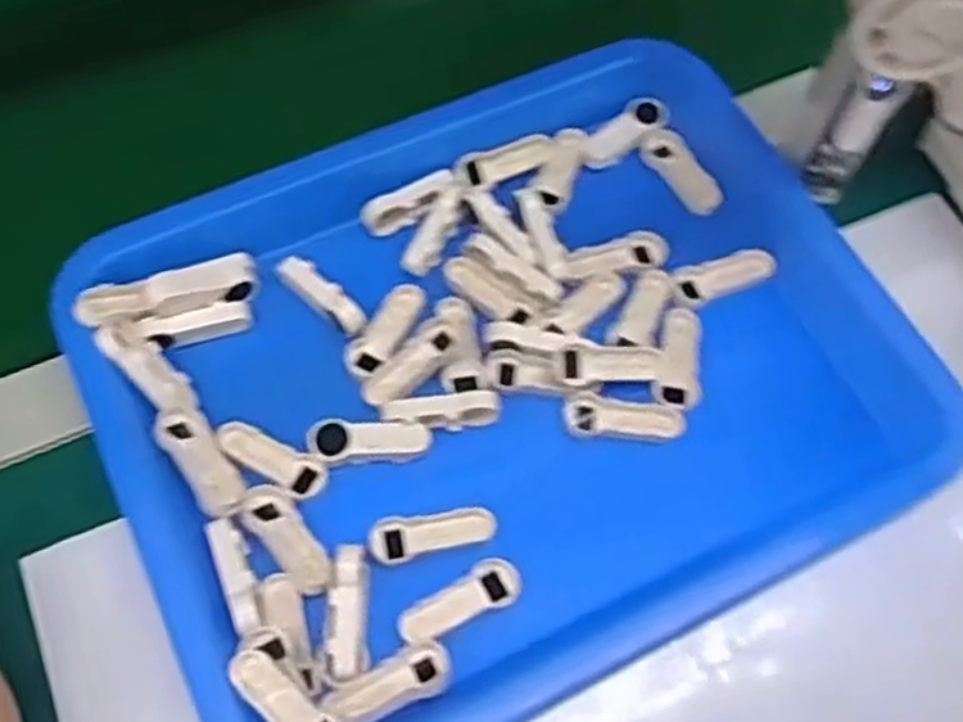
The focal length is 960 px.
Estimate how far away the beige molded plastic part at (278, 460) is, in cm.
40.7
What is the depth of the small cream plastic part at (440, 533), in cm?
39.3
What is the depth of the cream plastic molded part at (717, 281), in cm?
45.5
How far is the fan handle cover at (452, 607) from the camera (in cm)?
38.4
